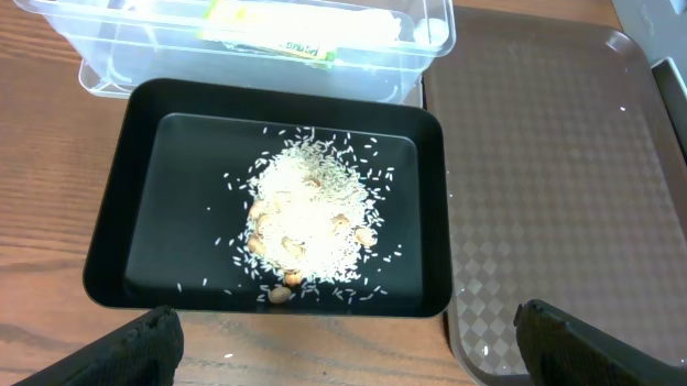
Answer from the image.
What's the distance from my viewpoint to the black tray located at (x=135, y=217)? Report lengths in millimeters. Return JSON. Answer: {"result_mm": 297}
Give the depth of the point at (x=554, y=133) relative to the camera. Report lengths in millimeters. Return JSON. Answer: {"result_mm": 395}
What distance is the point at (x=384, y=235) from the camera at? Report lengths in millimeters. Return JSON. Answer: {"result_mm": 326}
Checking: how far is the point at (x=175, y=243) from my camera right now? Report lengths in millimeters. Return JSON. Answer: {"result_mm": 296}
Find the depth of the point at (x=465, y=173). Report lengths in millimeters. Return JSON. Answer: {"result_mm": 360}
